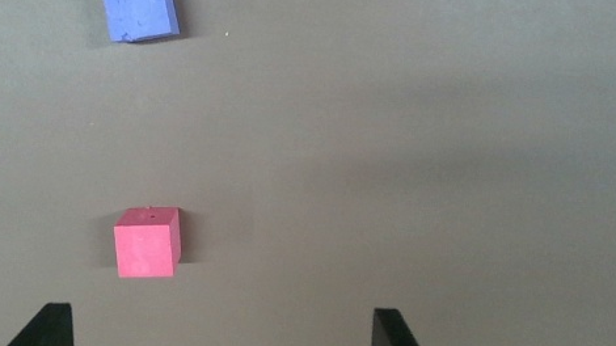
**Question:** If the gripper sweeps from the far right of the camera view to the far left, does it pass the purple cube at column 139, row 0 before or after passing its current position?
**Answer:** After

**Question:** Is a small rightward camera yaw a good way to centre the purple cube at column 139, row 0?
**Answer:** No

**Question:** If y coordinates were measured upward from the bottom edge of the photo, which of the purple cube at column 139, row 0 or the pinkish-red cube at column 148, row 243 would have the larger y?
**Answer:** The purple cube

